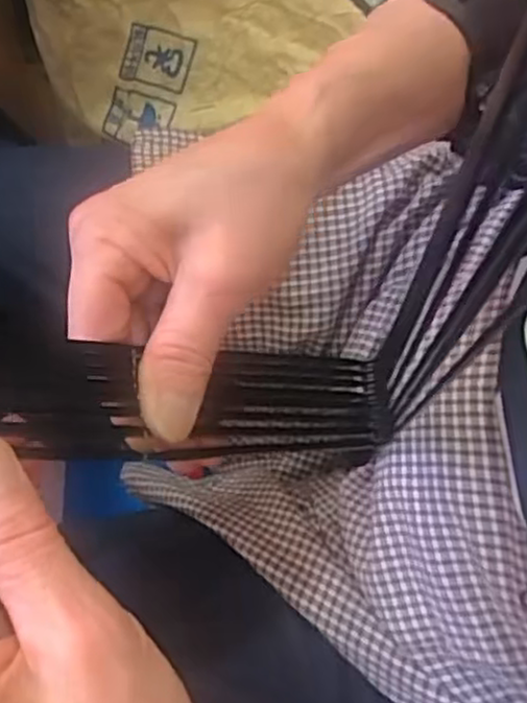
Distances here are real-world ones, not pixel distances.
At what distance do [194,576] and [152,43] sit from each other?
1.214 feet

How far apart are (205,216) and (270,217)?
0.072 feet

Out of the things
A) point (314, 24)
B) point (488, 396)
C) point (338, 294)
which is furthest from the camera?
point (314, 24)

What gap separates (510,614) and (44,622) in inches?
9.77

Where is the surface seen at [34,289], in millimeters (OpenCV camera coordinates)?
(-145, -38, 447)

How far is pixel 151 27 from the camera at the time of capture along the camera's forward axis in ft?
1.713

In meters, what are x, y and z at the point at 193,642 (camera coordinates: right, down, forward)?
(-0.042, 0.162, 0.413)

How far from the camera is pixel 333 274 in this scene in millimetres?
455

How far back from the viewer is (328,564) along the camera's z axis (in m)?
0.434

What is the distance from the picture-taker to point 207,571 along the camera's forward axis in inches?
17.22

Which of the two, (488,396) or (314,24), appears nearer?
(488,396)

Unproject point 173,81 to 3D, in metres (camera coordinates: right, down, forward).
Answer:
(-0.070, -0.203, 0.551)

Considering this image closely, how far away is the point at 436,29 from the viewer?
0.993ft

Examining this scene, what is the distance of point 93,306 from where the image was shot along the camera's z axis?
246 millimetres

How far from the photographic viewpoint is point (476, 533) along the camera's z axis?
0.369 metres

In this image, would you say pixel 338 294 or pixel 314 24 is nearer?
pixel 338 294

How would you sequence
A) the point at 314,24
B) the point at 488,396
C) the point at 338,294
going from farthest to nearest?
the point at 314,24, the point at 338,294, the point at 488,396

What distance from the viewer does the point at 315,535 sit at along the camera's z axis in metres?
0.447

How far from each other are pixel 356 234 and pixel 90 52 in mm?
250

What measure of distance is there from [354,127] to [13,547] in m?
0.193

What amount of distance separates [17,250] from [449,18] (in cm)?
26.8

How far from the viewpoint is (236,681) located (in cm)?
40.9
